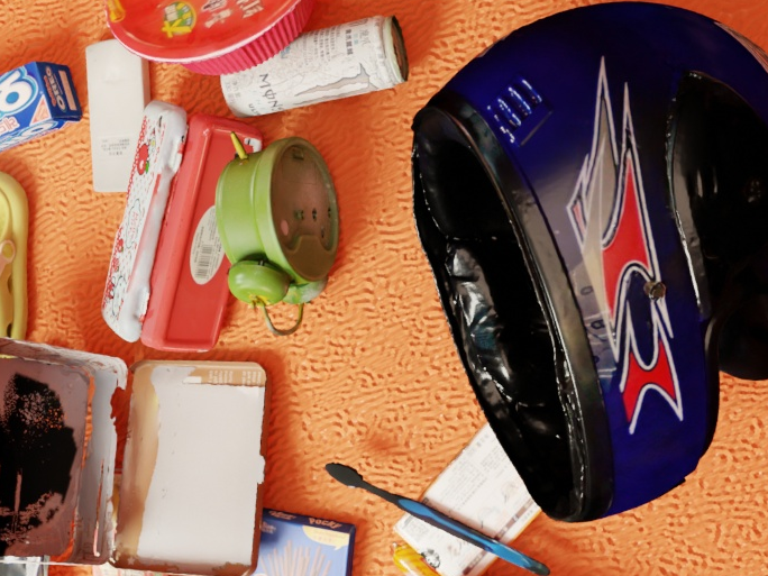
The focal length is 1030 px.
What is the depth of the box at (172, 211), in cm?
87.6
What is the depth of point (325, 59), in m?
0.809
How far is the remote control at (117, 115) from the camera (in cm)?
91.5
